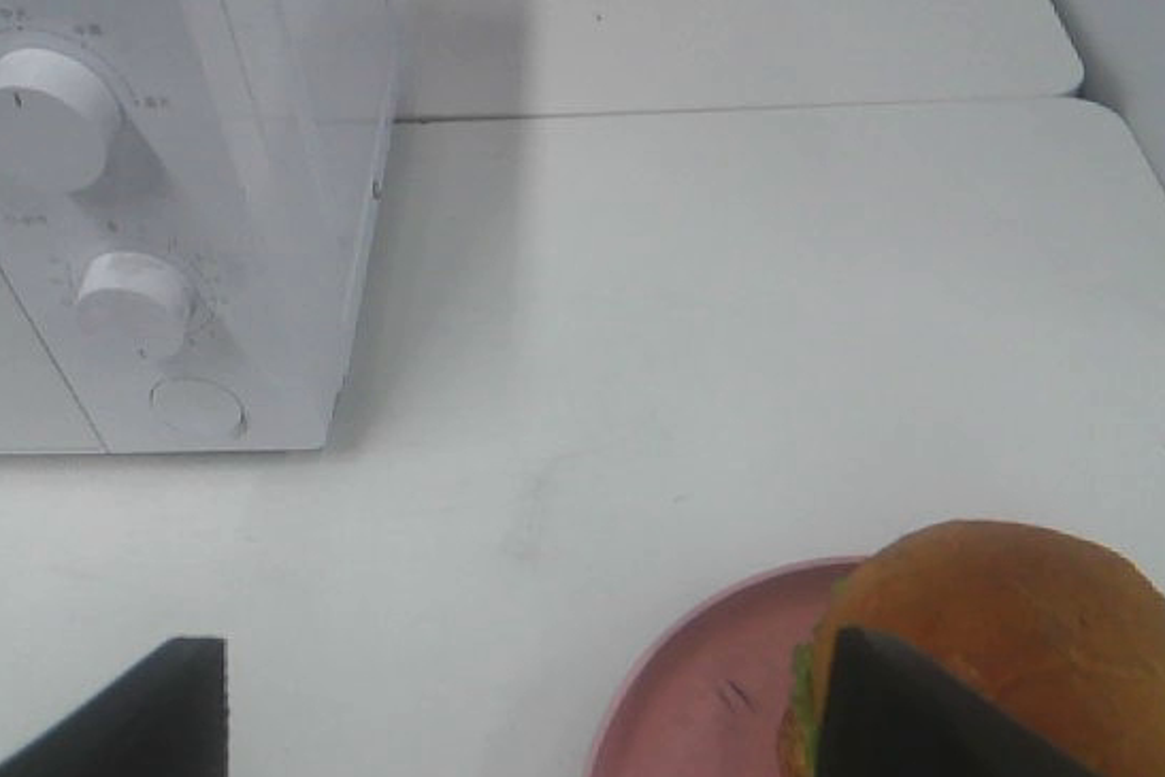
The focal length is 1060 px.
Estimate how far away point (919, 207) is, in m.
0.535
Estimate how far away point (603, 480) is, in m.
0.436
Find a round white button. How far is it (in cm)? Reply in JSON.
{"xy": [199, 409], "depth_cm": 41.1}
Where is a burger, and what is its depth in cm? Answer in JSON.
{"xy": [1031, 614], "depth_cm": 26.7}
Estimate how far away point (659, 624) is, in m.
0.392
